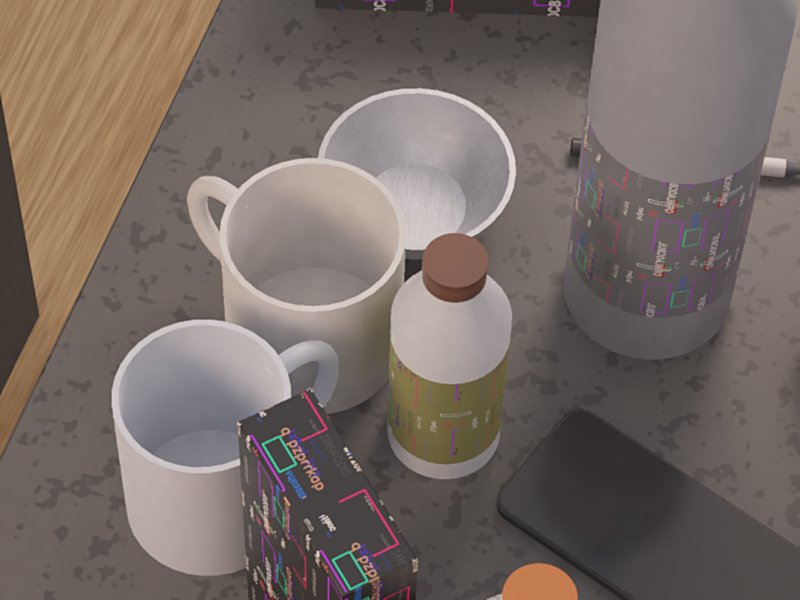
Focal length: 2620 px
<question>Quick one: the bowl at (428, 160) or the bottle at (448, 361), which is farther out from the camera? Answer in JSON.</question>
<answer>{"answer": "bowl"}</answer>
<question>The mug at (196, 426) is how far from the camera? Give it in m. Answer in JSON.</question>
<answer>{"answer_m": 1.31}</answer>
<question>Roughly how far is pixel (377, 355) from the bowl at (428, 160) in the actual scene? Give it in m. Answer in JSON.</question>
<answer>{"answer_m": 0.15}</answer>
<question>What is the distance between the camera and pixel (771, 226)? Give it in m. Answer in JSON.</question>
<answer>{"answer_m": 1.39}</answer>
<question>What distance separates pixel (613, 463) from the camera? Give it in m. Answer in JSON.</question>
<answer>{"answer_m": 1.30}</answer>
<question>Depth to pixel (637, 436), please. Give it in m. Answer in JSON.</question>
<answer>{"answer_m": 1.32}</answer>
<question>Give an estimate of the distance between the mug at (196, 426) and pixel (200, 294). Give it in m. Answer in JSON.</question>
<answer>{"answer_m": 0.09}</answer>
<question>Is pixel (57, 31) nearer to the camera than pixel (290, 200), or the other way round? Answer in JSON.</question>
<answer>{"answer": "pixel (290, 200)"}</answer>
